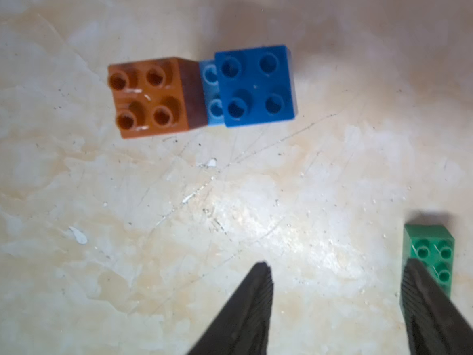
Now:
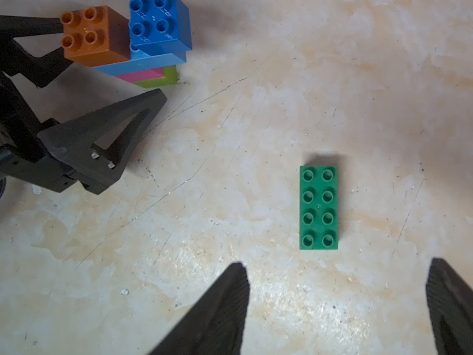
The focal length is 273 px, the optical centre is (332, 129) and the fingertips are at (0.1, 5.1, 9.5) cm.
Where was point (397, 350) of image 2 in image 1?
out of view
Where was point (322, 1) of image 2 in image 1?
[442, 10]
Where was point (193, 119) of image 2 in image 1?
[269, 164]
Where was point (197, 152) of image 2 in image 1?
[275, 204]
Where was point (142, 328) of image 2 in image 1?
out of view
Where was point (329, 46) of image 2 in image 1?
[447, 76]
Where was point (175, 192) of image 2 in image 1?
[252, 247]
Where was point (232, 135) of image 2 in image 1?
[319, 185]
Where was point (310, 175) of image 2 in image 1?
[425, 249]
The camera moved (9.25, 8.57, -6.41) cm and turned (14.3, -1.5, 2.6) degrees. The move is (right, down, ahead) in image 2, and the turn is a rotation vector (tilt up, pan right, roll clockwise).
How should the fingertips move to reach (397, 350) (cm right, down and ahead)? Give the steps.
In image 1: out of view, so can't triangulate
Depth by eye ≈ 23.2 cm
Right of the camera ≈ 5.6 cm
Down from the camera ≈ 17.6 cm
Offset = (right, down, depth) − fingertips = (5.6, 17.6, 23.2) − (0.1, 5.1, 9.5) = (5.5, 12.5, 13.7) cm
Would the fingertips close on that exact spot? no
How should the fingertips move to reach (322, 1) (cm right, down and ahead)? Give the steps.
In image 1: (442, 10)
Lens distortion: small
Corrected for the turn = (442, 10) rotated by (-14.3, 1.5, -2.6) degrees = (438, 79)
Parallax in x = 438 − 322 = 116 px
Pixels from centre = 438 − 332 = 106 px
Depth = (focal length × move right − pixels from centre × move ahead) / parallax = (273 × 9.25 − 106 × (-6.41)) / 116 = (2525.25 − (-679.46)) / 116 = 3204.71 / 116 = 27.6 cm
Right of the camera ≈ -1.1 cm
Down from the camera ≈ -12.2 cm
Offset = (right, down, depth) − fingertips = (-1.1, -12.2, 27.6) − (0.1, 5.1, 9.5) = (-1.2, -17.3, 18.1) cm
Would the fingertips close on that exact spot? no
